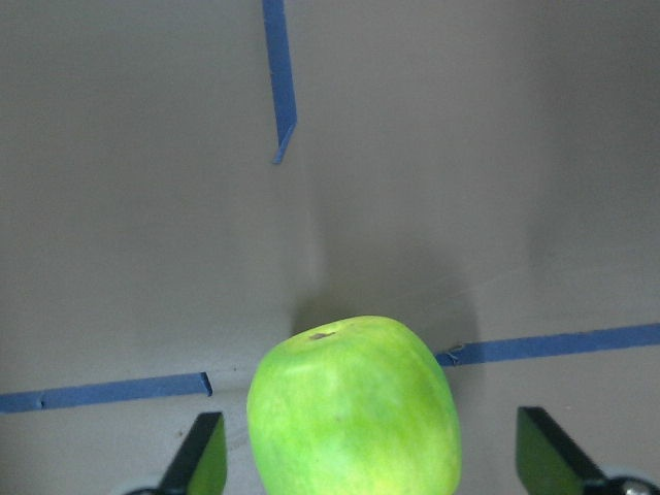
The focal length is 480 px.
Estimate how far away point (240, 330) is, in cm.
23.0
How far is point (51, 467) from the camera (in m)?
0.241
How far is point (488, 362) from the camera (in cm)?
22.5
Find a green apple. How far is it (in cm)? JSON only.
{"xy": [352, 409], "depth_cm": 17.3}
